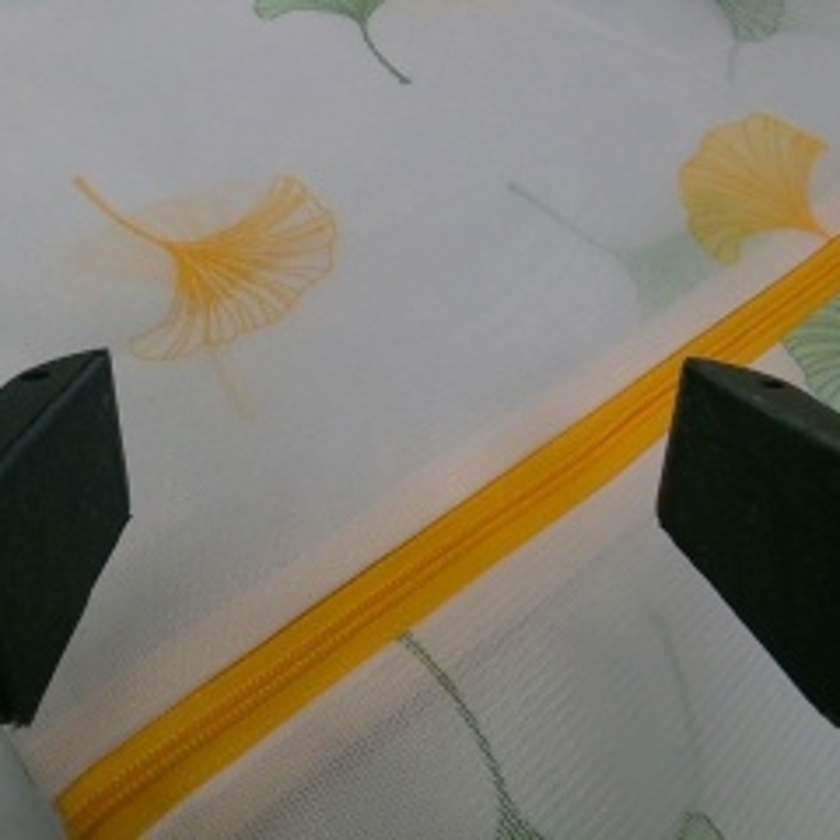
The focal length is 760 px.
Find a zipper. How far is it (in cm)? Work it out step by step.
Location: (512, 526)
Edge pixels: (565, 433), (605, 486)
Size in pixels = √((605 - 565)² + (486 - 433)²) = 66 px
Real size ≈ 1.2 cm
Distance = focal length · real size / size in pixels = 760 · 1.2 / 66 = 13.8 cm
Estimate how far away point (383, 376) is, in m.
0.147
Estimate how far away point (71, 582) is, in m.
0.086
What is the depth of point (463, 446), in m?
0.141
